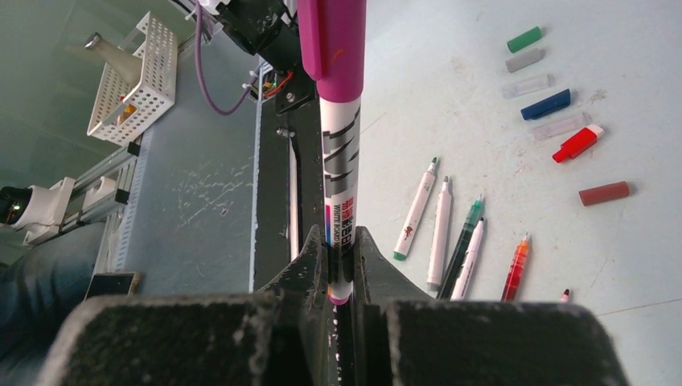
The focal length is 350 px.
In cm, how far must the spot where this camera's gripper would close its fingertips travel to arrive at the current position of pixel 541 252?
20.9

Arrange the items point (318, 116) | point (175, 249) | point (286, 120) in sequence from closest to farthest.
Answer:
point (318, 116) → point (286, 120) → point (175, 249)

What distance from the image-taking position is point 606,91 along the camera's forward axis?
0.969ft

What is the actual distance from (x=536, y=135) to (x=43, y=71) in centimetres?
181.4

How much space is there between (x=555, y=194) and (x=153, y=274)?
58.3cm

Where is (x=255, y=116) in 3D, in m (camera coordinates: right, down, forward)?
(-0.147, -0.128, 0.572)

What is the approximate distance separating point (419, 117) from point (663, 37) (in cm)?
21.4

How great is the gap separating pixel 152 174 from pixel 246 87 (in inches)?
11.18

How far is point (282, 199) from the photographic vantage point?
463 millimetres

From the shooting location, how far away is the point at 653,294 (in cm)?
23.3

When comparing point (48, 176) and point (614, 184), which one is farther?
point (48, 176)

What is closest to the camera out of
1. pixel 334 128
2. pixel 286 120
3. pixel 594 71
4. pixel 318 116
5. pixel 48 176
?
pixel 334 128

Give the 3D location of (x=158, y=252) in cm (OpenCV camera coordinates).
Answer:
(-31.5, 10.0, 58.6)

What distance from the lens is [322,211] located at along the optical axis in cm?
42.0

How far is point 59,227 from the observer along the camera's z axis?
834mm

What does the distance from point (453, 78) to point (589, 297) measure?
0.828 feet

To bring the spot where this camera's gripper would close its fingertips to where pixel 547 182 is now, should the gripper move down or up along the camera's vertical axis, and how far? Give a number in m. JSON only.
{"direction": "up", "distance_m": 0.028}

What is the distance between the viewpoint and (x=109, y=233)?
71.9 centimetres

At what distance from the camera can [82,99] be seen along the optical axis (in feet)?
4.981

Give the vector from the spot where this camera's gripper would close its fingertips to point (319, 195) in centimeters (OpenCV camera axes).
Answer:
(-2.9, -1.5, 28.3)

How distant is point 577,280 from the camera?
259mm

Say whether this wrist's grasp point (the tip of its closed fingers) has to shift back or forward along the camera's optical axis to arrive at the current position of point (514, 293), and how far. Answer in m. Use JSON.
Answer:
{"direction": "forward", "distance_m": 0.125}

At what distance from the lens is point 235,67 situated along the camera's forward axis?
0.678m

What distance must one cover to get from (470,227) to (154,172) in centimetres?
64.5

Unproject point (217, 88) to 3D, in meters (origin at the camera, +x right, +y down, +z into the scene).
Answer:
(-0.251, -0.208, 0.686)

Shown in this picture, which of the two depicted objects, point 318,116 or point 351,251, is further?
point 318,116

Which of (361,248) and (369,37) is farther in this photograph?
(369,37)
